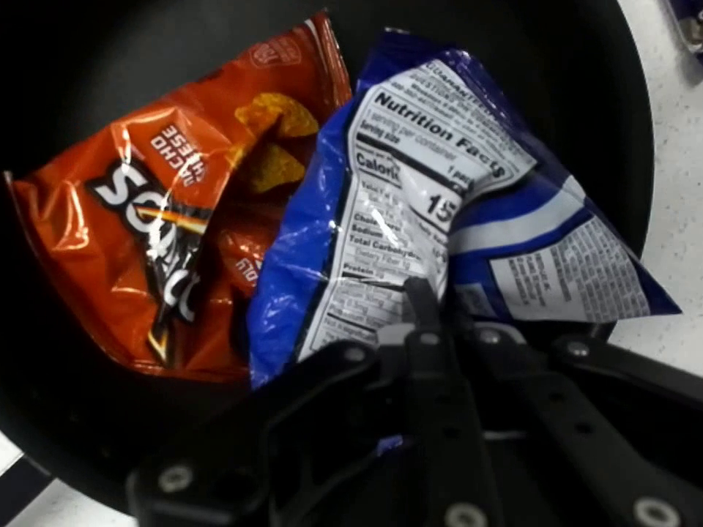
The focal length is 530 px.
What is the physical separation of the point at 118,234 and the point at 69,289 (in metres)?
0.032

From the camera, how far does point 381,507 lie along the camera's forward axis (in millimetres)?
80

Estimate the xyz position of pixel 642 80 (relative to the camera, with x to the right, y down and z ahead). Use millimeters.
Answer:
(112, -70, 209)

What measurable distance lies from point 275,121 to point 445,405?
5.67 inches

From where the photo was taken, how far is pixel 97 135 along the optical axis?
0.651ft

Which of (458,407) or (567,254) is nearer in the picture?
(458,407)

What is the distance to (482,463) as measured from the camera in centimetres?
7.9

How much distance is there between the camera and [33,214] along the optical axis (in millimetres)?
199

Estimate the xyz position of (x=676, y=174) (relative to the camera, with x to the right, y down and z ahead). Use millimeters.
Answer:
(177, -49, 298)

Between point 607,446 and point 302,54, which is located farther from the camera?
point 302,54

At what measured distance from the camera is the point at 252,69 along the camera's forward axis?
0.205 m

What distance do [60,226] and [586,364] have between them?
183 mm

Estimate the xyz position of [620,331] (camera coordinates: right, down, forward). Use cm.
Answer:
(15.9, 4.0, 32.4)

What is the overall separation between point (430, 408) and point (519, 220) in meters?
0.086

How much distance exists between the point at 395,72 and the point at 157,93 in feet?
0.377

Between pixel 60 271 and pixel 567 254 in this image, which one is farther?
pixel 60 271

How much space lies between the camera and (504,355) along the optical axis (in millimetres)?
118

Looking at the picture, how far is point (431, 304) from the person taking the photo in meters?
0.143

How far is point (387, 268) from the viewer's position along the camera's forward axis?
0.520 ft

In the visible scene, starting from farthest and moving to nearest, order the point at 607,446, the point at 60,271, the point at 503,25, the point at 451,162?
1. the point at 503,25
2. the point at 60,271
3. the point at 451,162
4. the point at 607,446

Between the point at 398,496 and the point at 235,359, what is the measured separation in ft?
0.546

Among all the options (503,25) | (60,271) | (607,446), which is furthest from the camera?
(503,25)

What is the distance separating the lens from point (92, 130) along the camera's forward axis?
22.1cm
